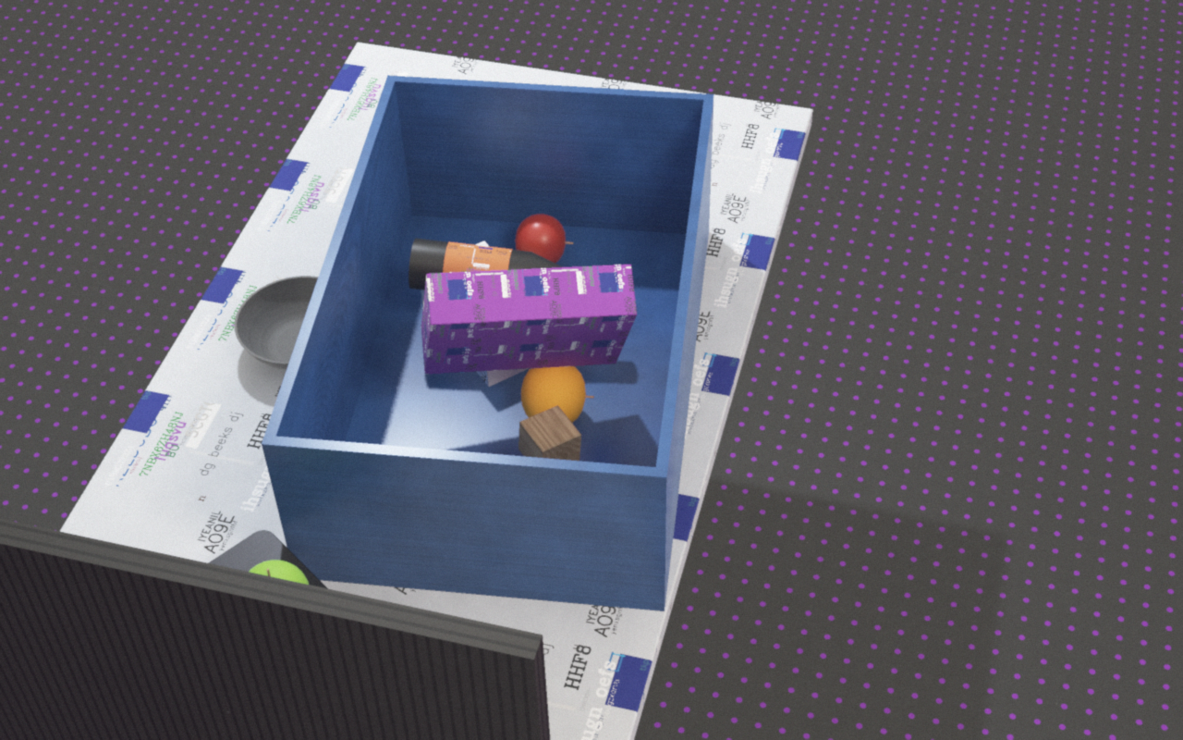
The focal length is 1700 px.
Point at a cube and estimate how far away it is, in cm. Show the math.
Pixel: (549, 436)
Endpoints: (520, 429), (581, 434)
Size in the image = sqrt((581 - 520)**2 + (434 - 429)**2) = 61 px
Actual size ~ 6.5 cm
Distance from the camera = focal length * actual size / size in the image = 1700 * 6.5 / 61 = 181.1 cm
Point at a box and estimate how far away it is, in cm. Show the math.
Pixel: (526, 318)
Endpoints: (422, 324), (636, 312)
Size in the image = sqrt((636 - 422)**2 + (324 - 312)**2) = 214 px
Actual size ~ 22.5 cm
Distance from the camera = focal length * actual size / size in the image = 1700 * 22.5 / 214 = 178.7 cm
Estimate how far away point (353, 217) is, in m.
1.92
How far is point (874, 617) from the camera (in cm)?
263.9
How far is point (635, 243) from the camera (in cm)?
218.1
